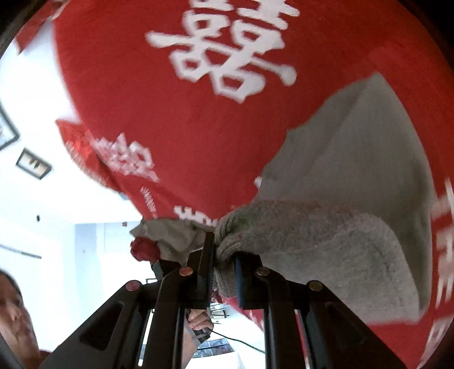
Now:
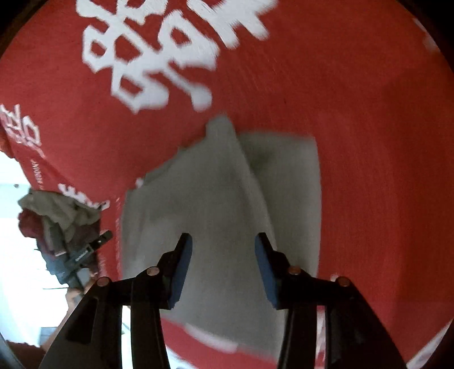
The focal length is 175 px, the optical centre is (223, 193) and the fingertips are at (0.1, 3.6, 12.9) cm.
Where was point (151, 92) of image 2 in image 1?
[249, 80]
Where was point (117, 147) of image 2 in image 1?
[232, 141]
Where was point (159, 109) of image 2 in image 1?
[260, 92]
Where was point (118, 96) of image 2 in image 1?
[223, 93]
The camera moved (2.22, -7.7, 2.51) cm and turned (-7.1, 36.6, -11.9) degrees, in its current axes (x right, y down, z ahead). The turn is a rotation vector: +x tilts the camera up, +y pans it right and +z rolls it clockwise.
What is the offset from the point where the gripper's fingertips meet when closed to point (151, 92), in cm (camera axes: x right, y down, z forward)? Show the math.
Same point in image 1: (249, 80)
Lens distortion: significant, but it mostly cancels in the depth
Corrected for the turn = (249, 80) rotated by (7.1, -36.6, 11.9) degrees = (159, 32)
Parallax in y = 32 - 92 = -60 px
Pixels from centre = 32 - 193 = -161 px
Depth = (focal length * move down - pixels from centre * move ahead) / parallax = (175 * (-7.7) - (-161) * 2.51) / (-60) = (-1347.5 - (-404.11)) / (-60) = -943.39 / (-60) = 15.7 cm
Right of the camera: about -7.9 cm
Down from the camera: about -11.1 cm
From the fingertips = (right, down, depth) - fingertips = (-7.9, -11.1, 15.7) - (0.1, 3.6, 12.9) = (-8.0, -14.7, 2.8) cm
Between the fingers? no
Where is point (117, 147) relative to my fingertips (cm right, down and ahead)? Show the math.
Same point in image 1: (232, 141)
Lens distortion: too large to triangulate
Depth by eye: about 24.6 cm
Right of the camera: about -17.8 cm
Down from the camera: about -7.7 cm
From the fingertips = (right, down, depth) - fingertips = (-17.8, -7.7, 24.6) - (0.1, 3.6, 12.9) = (-17.9, -11.3, 11.7) cm
Between the fingers? no
